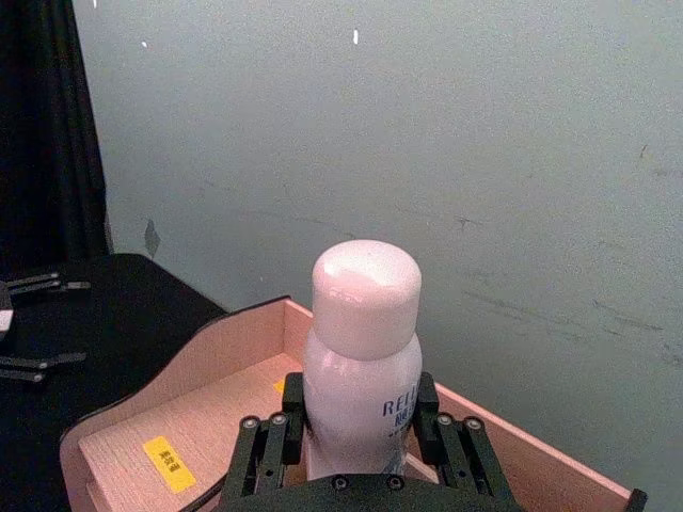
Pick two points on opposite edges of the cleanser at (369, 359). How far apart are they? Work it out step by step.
Real size ≈ 3.8 cm
Opposite edges: (304, 359), (422, 360)
Size in pixels = √((422 - 304)² + (360 - 359)²) = 118 px
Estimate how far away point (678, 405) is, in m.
0.27
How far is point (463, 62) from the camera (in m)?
0.31
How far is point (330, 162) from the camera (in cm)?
42.8
